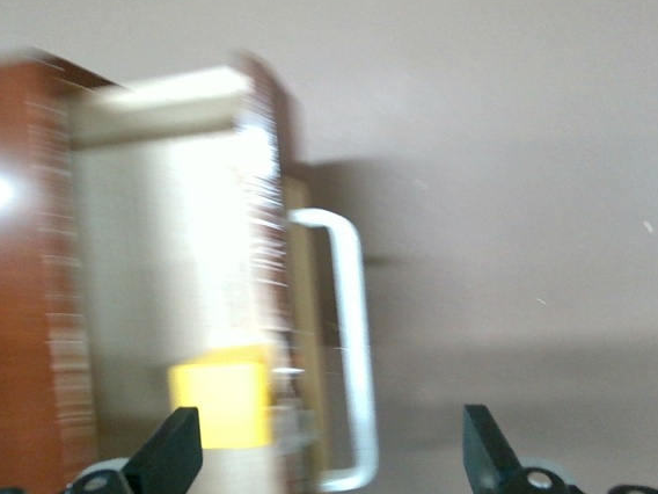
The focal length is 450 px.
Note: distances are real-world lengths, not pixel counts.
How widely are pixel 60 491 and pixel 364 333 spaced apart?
0.249 meters

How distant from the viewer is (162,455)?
125 millimetres

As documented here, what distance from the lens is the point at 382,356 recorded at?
405mm

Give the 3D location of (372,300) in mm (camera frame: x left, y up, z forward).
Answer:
(-40, -49, 406)

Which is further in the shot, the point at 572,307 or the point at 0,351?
the point at 572,307

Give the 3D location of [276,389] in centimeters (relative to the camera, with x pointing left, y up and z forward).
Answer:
(2.7, -7.3, 23.0)

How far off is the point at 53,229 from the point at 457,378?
0.324 meters

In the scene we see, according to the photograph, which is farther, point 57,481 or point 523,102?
point 523,102

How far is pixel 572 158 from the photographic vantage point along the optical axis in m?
0.365

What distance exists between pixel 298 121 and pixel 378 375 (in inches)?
9.61

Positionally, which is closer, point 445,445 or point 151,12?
point 445,445

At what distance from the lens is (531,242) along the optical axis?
14.72 inches

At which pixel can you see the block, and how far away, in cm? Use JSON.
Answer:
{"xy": [217, 387], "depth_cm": 23.5}

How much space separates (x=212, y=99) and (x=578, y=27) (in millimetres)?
305

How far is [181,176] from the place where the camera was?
0.291 metres

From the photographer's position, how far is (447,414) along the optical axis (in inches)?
15.48

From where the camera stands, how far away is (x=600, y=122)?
0.360 m

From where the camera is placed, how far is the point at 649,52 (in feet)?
1.150
